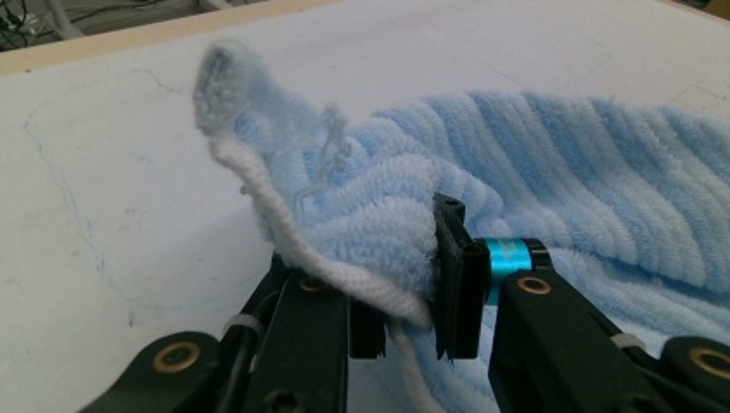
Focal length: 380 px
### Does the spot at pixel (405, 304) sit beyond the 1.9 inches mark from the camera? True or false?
True

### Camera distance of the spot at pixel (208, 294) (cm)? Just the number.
14.5

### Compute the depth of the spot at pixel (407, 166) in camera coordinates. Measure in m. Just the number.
0.102

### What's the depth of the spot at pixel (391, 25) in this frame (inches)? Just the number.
12.9

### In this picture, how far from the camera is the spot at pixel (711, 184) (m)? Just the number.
0.155

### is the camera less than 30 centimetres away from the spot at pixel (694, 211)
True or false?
True

